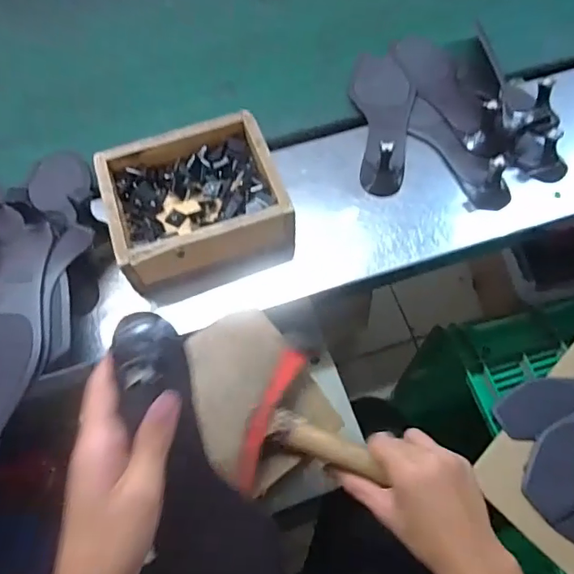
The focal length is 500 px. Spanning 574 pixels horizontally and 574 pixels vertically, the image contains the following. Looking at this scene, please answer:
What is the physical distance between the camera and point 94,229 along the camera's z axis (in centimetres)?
52.8

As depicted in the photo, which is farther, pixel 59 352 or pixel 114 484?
pixel 59 352

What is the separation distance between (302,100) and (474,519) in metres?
0.52

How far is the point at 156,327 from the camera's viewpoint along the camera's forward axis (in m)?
0.33

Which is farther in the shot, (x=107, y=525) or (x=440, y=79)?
(x=440, y=79)

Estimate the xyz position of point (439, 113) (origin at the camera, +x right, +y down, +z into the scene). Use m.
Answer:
(0.188, -0.214, 0.620)

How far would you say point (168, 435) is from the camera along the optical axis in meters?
0.32

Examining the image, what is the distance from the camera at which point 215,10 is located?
77.5 centimetres

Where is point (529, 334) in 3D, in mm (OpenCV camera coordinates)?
(355, 69, 736)

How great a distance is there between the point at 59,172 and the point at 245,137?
0.780ft

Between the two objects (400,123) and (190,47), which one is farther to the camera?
(190,47)

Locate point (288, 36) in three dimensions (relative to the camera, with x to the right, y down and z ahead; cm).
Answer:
(0.2, -36.8, 73.8)

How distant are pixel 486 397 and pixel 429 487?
1.085ft

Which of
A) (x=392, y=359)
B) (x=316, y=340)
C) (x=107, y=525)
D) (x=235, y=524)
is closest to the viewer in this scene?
(x=107, y=525)

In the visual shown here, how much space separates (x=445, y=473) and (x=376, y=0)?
66.5 centimetres

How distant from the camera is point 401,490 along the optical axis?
0.40 metres

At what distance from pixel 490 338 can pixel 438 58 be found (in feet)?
1.31

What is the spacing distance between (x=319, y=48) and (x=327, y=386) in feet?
1.55

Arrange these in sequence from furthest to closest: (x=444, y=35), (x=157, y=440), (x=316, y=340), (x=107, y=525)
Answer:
(x=444, y=35) → (x=316, y=340) → (x=157, y=440) → (x=107, y=525)

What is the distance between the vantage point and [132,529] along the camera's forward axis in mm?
289

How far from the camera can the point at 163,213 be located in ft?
1.82

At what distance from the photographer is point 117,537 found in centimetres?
28.3

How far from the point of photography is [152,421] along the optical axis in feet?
1.04
